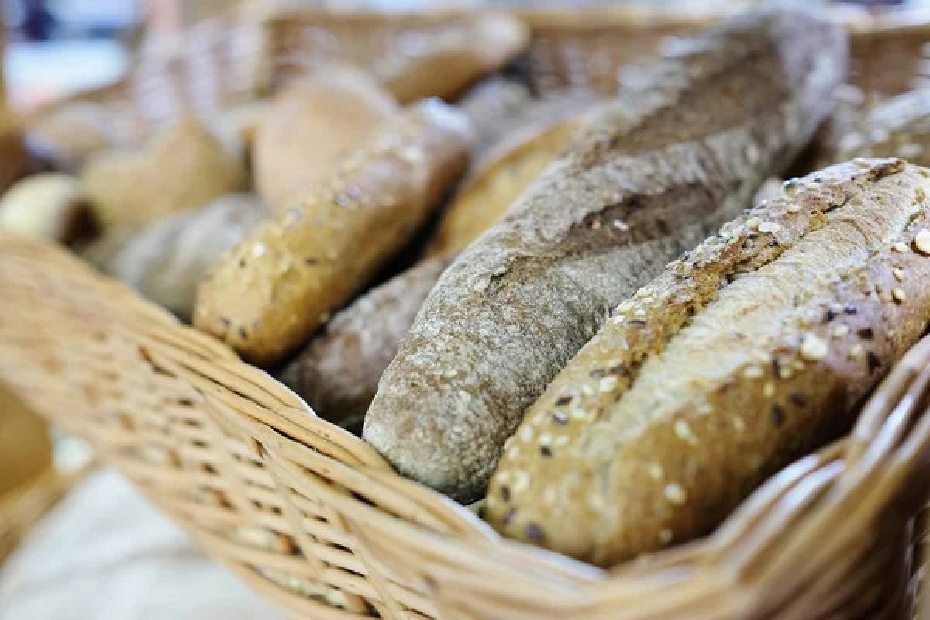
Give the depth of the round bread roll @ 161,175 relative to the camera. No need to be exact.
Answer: The distance from the camera to the round bread roll @ 161,175 comes out to 26 inches.
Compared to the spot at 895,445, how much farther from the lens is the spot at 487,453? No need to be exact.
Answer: The range offset of the spot at 487,453 beyond the spot at 895,445 is 2 inches.
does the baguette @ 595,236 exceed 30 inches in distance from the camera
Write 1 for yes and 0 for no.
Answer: 0
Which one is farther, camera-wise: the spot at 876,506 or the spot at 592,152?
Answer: Depth comparison of the spot at 876,506 and the spot at 592,152: the farther is the spot at 592,152.
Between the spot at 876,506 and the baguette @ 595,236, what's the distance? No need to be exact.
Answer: Going straight from the spot at 876,506 to the baguette @ 595,236 covers 6 inches.
